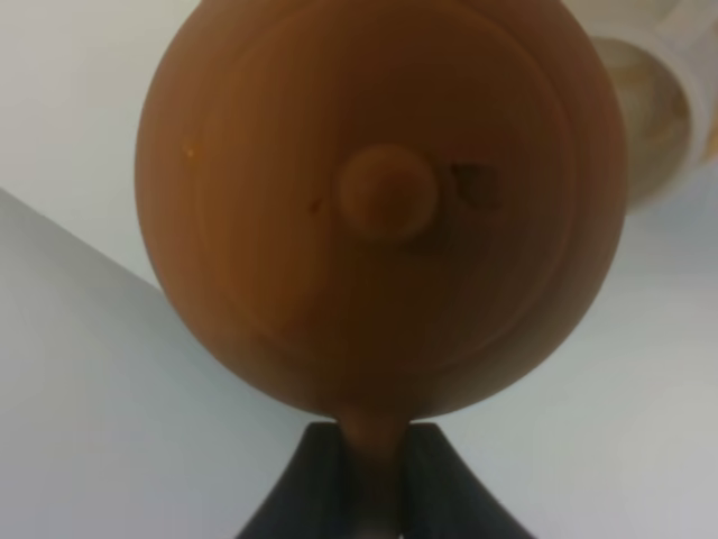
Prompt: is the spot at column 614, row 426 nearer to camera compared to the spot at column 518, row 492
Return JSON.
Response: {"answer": true}

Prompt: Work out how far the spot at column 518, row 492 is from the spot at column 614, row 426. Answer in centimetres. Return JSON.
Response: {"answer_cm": 7.8}

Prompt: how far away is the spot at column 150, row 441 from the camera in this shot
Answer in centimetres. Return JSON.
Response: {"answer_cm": 36.2}

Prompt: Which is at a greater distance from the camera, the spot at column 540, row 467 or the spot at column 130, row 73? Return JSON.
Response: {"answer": "spot at column 540, row 467"}

